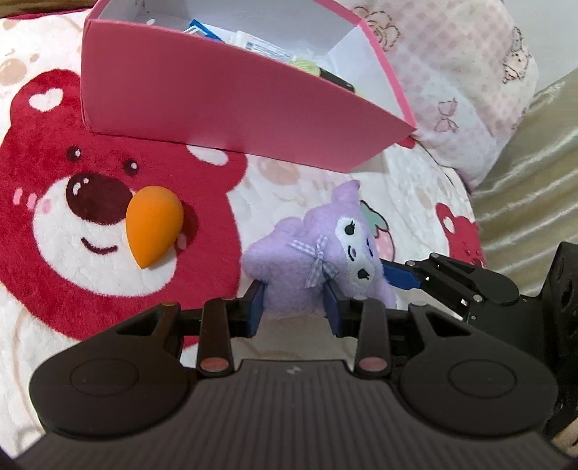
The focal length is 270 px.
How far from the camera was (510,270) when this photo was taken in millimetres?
603

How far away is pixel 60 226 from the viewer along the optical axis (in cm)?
13.1

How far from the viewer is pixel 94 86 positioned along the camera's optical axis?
0.122m

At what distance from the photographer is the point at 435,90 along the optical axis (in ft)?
1.253

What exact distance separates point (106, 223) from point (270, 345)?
0.482ft

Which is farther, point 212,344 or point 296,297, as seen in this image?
point 296,297

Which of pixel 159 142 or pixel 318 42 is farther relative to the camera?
pixel 318 42

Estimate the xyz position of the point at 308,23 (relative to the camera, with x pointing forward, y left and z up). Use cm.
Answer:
(28.9, -2.3, 26.6)

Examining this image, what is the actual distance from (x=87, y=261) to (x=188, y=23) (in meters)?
0.297

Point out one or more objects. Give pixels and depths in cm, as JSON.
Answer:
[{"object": "orange sponge", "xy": [154, 224], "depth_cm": 14.9}]

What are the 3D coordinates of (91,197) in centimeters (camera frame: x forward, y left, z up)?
(15.0, 14.0, 1.7)

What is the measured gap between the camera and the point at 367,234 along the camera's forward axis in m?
0.184

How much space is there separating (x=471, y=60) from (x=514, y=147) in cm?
51.6

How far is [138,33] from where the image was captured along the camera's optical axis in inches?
3.86

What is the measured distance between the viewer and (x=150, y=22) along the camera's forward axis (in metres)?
0.220

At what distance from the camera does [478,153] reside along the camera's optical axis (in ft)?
1.513

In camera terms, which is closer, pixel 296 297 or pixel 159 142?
pixel 296 297
